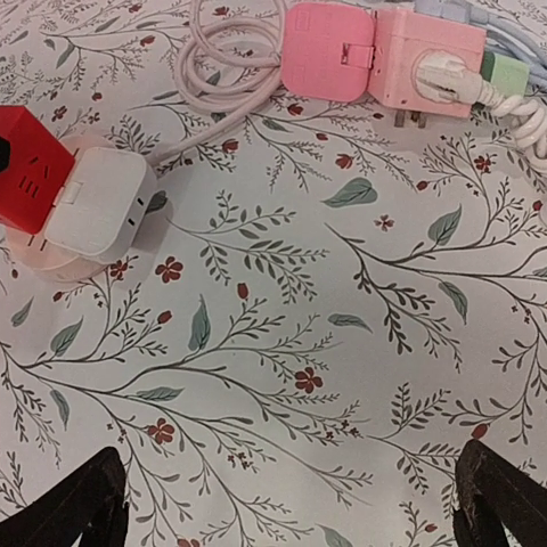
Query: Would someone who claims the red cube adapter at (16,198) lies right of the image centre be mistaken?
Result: yes
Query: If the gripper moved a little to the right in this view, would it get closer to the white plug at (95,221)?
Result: no
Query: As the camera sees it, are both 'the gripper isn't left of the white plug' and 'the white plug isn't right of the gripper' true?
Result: yes
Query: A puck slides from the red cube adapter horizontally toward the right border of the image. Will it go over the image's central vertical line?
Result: yes
